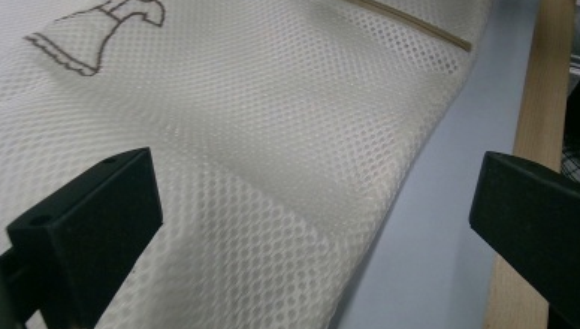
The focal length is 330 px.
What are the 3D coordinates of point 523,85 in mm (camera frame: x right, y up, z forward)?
(140, 47, 193)

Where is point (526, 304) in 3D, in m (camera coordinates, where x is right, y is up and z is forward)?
(0.104, -0.061, 0.139)

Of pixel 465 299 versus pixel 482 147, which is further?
pixel 482 147

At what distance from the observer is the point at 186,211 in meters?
0.123

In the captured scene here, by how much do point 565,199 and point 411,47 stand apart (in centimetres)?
15.1

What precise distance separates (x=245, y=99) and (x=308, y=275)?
9.7 cm

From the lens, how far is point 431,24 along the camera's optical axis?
20.3 cm

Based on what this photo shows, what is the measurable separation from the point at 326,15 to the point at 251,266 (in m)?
0.164

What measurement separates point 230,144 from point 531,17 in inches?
9.00

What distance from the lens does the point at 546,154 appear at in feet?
0.605

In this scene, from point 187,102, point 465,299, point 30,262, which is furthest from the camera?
point 187,102

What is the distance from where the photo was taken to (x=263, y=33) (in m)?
0.199

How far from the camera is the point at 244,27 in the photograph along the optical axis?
0.661 ft

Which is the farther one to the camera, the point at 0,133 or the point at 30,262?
the point at 0,133

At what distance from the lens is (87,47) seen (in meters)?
0.180

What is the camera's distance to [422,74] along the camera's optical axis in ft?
0.611

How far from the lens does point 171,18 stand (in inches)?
7.91

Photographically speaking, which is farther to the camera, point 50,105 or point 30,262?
point 50,105

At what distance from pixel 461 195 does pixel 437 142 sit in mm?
30

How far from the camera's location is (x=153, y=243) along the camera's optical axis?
0.115 metres

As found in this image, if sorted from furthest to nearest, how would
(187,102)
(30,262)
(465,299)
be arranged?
(187,102)
(465,299)
(30,262)

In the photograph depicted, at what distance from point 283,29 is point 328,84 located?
0.051 meters

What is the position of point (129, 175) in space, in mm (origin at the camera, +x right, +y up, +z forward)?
(-38, -3, 77)
